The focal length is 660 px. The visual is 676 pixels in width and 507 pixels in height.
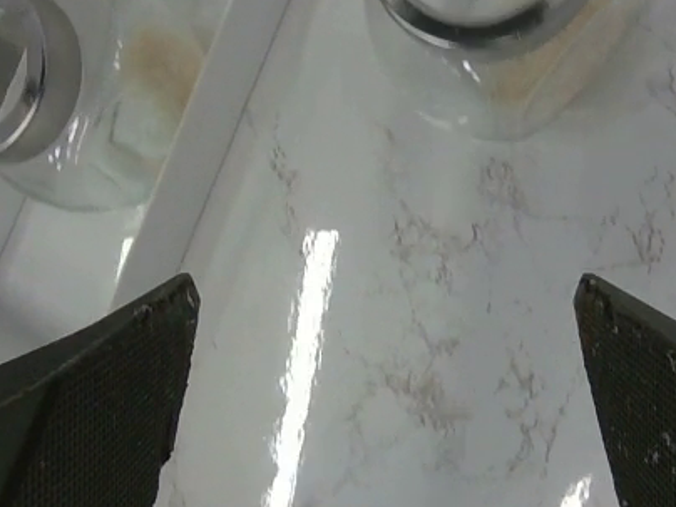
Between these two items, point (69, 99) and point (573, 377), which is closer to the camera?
point (69, 99)

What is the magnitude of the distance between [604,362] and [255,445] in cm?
24.0

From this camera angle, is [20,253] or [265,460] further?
[20,253]

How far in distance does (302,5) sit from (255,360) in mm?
175

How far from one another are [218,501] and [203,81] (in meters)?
0.208

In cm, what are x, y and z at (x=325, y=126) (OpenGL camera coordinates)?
(-0.6, 6.1, -31.0)

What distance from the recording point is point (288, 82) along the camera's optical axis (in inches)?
12.45

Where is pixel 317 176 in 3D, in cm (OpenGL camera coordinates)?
(-1.0, 3.7, -31.3)

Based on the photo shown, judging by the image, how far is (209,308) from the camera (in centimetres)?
34.0

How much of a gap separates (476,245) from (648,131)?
8.7cm

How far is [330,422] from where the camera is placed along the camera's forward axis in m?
0.318

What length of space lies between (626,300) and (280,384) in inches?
9.03

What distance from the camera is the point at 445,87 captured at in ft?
0.946

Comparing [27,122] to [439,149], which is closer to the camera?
[27,122]

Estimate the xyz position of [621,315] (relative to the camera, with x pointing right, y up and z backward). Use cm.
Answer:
(5.1, -1.1, -11.5)

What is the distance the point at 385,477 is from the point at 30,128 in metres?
0.211

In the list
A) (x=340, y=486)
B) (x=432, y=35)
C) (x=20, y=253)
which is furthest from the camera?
(x=20, y=253)

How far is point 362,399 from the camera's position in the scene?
31.2 cm

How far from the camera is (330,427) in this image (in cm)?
31.9

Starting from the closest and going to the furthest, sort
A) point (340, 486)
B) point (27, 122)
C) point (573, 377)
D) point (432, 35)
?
point (432, 35)
point (27, 122)
point (573, 377)
point (340, 486)

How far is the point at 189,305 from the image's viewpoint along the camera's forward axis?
0.485 ft

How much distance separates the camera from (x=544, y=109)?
0.271 m

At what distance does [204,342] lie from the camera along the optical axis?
0.342 metres
